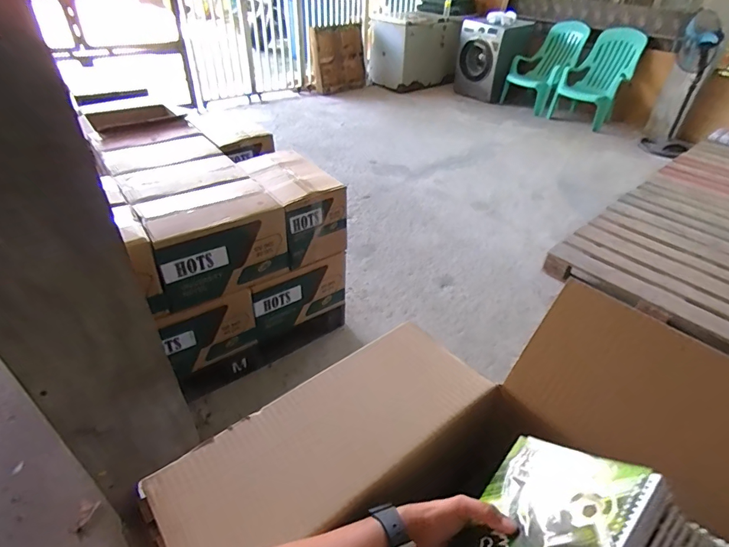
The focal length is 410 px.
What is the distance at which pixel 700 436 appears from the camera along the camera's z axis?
1.389ft

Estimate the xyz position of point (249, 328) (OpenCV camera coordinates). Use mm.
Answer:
(-449, 212, 1599)

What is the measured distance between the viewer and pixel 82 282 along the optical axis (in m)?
0.827

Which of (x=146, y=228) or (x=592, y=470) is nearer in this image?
(x=592, y=470)

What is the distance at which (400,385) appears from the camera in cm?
54.3

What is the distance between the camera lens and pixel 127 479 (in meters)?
1.198

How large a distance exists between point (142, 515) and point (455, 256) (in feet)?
6.345

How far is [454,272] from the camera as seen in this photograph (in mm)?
2368

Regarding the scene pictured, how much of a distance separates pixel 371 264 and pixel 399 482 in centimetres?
192.6

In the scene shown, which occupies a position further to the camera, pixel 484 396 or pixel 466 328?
pixel 466 328

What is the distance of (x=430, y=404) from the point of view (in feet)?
1.714

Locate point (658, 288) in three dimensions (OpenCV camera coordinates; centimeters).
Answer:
(144.4, 7.4, 202.1)

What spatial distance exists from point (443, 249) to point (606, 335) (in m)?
2.086

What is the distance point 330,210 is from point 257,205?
11.28 inches

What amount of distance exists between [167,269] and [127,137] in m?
0.925

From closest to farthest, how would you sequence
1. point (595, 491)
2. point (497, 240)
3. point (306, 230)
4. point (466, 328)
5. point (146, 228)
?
point (595, 491) < point (146, 228) < point (306, 230) < point (466, 328) < point (497, 240)

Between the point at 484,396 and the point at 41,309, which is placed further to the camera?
the point at 41,309

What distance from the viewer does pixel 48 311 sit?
0.829m

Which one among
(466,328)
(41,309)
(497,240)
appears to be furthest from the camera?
(497,240)

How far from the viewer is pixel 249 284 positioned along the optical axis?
59.01 inches

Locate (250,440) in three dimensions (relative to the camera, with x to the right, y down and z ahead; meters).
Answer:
(-0.134, 0.197, 0.485)

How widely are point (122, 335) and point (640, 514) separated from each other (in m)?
0.967

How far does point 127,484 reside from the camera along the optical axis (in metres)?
1.203
